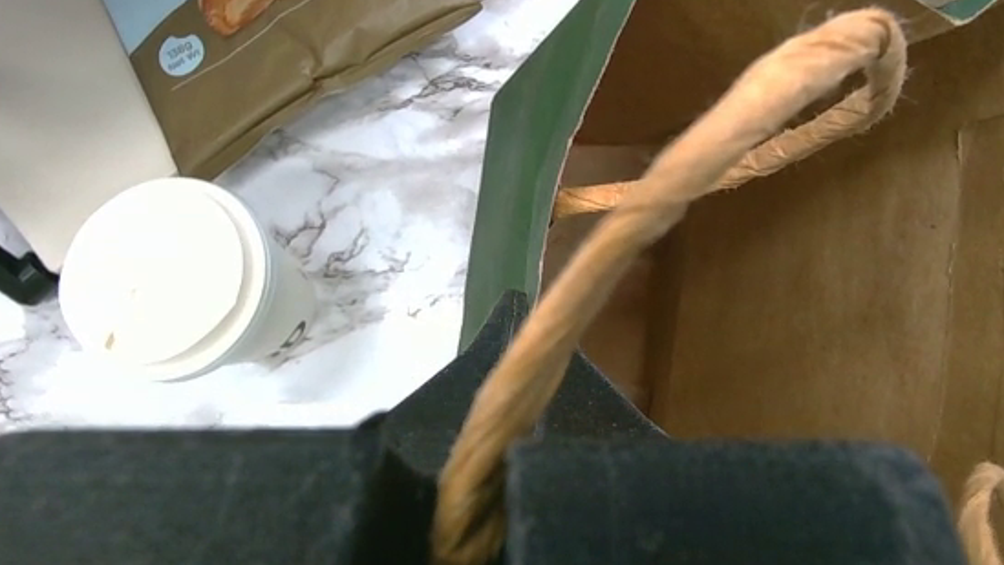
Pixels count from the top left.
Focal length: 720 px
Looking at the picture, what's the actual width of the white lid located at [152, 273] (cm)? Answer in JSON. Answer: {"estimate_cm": 7.9}
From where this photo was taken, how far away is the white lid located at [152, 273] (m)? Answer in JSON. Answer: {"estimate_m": 0.303}
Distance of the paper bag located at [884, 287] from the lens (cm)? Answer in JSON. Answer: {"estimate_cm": 21.4}
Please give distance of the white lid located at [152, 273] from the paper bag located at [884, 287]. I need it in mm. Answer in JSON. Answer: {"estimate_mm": 285}
